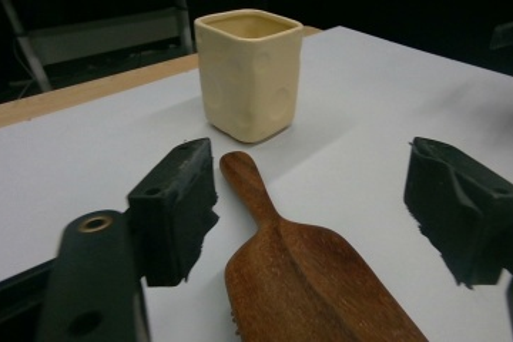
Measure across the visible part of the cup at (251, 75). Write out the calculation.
Physical size ≈ 9.8 cm
Endpoints: (199, 79), (297, 72)
Size in the image = √((297 - 199)² + (79 - 72)²) = 98 px
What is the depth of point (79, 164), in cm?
28.4
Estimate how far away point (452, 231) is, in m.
0.085
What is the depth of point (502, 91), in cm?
48.8
